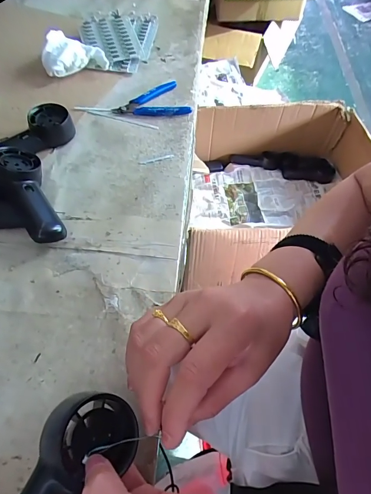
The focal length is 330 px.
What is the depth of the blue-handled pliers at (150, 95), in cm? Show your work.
Opposite edges: (111, 110), (191, 108)
True span across the view: about 12.9 cm
Span in pixels = sqrt((191 - 111)^2 + (110 - 108)^2) = 80 px
Distance from the camera = focal length * true span / span in pixels = 330 * 12.9 / 80 = 53.2 cm
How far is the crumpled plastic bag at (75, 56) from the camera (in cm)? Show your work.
Opposite edges: (45, 39), (108, 68)
True span across the view: about 11.6 cm
Span in pixels = sqrt((108 - 45)^2 + (68 - 39)^2) = 69 px
Distance from the camera = focal length * true span / span in pixels = 330 * 11.6 / 69 = 55.5 cm
